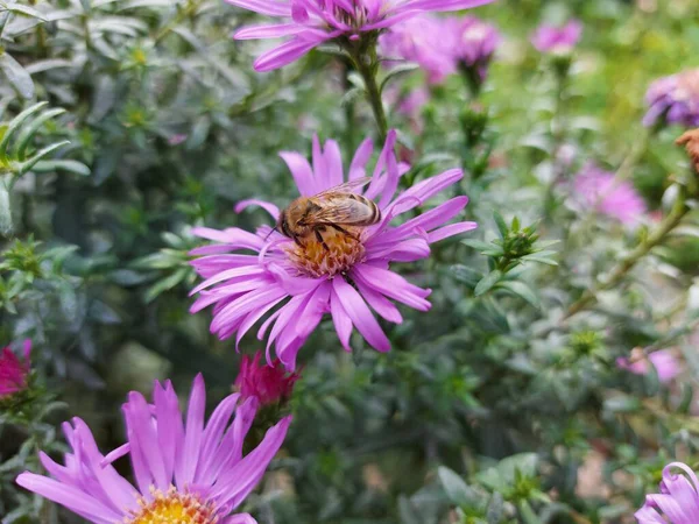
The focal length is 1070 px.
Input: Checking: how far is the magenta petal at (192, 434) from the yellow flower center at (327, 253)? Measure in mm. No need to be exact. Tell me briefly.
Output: I'd say 28 millimeters.
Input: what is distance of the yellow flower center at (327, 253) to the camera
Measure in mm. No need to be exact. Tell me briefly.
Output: It's 134 millimeters away.
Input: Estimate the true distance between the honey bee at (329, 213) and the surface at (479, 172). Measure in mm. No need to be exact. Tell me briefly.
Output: Somewhere around 31 millimeters.
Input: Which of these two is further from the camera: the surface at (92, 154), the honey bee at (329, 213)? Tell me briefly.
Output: It would be the surface at (92, 154).
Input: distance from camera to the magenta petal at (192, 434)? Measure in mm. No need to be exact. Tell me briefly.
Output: Looks like 131 millimeters.
